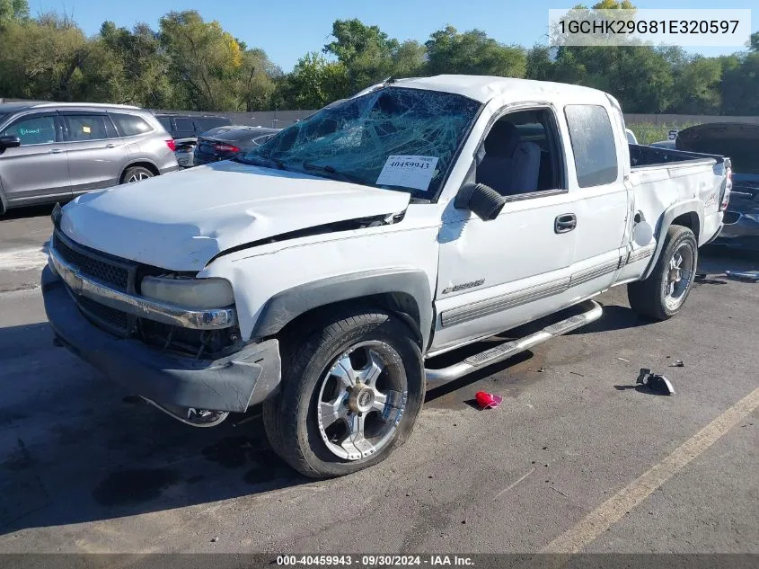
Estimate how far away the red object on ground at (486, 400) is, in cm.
451.6
